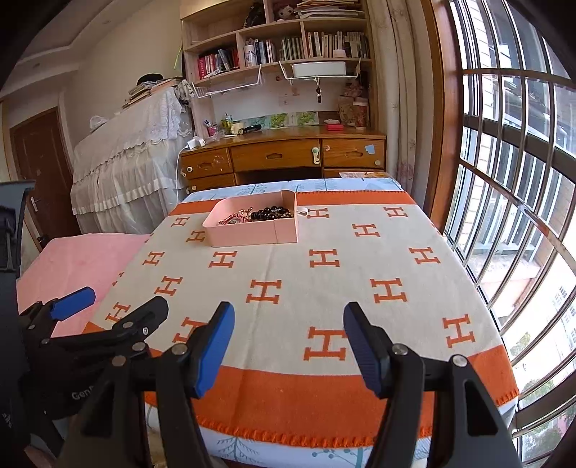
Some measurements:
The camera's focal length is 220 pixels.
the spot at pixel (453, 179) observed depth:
28.4 inches
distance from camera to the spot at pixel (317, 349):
8.9 inches
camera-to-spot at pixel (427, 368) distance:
2.5 inches
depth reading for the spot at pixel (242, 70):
40.2 inches
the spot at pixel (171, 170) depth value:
47.7 inches
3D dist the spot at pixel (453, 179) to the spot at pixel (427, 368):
38.9 inches
